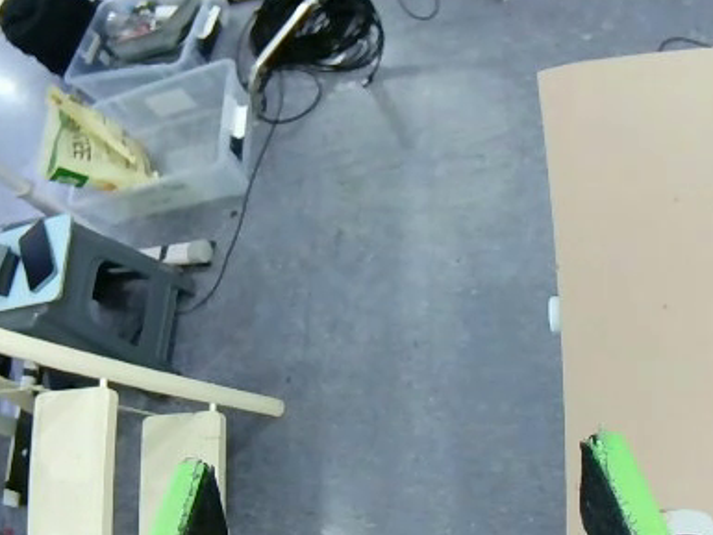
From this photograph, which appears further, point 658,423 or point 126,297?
point 126,297

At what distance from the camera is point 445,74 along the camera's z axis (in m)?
1.712

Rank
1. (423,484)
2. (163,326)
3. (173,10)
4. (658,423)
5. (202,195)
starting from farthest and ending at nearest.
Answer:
1. (173,10)
2. (202,195)
3. (163,326)
4. (423,484)
5. (658,423)

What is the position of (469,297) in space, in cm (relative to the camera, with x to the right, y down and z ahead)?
(24.6, 6.4, 144.7)

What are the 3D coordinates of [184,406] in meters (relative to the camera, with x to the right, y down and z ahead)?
(-0.394, 0.315, 1.477)

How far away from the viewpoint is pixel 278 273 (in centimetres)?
165.4

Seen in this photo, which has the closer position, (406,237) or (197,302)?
(406,237)

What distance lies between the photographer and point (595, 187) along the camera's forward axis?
0.491 m

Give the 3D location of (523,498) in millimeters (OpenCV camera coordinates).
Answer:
(327, 455, 1241)

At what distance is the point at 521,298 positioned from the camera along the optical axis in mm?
1403

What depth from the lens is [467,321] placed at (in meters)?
1.427

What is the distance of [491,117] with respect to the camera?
5.283ft

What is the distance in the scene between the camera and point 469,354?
1397 mm

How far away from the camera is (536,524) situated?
47.67 inches

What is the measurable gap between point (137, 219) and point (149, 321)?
1.508 ft

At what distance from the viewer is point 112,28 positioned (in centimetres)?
213.1

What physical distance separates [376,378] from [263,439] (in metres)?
0.300

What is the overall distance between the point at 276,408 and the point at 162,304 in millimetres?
404

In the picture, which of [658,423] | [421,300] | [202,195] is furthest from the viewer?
[202,195]

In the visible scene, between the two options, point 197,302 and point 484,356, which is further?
point 197,302

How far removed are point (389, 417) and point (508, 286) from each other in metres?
0.380

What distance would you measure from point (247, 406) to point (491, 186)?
0.745 m

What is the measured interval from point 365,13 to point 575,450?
170.6 cm
